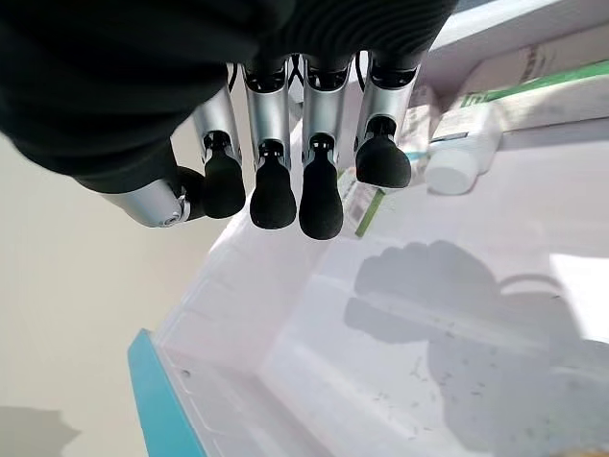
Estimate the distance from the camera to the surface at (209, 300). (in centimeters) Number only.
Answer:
25.7
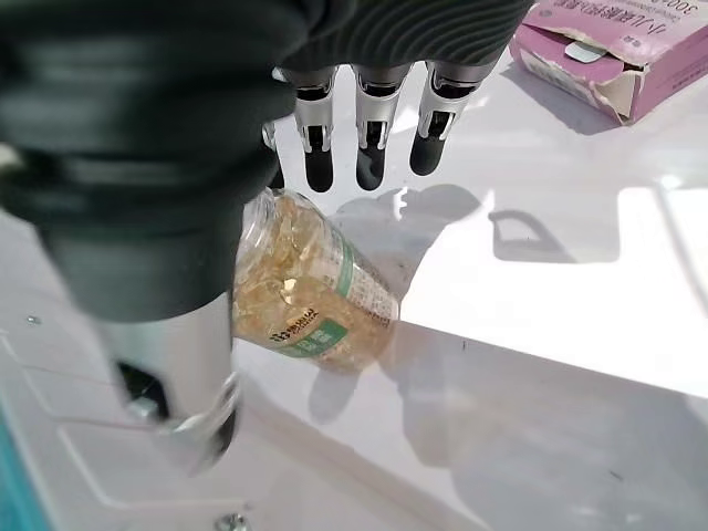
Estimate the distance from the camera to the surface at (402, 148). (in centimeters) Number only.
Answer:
19.6
